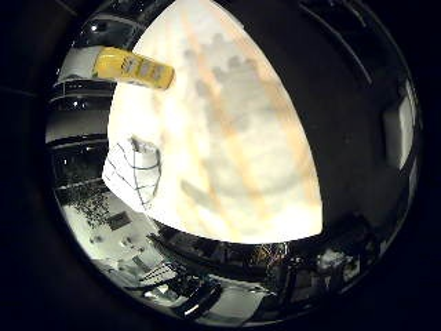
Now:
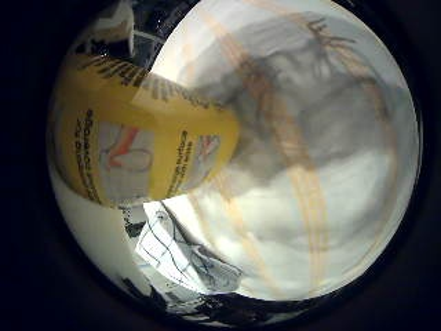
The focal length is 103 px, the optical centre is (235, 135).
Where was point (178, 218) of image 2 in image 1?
[136, 132]
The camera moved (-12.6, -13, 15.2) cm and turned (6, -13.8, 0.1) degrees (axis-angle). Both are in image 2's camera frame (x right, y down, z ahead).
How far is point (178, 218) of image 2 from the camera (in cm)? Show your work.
In image 1: (136, 132)
Lens distortion: too large to triangulate
Depth ≈ 13.9 cm
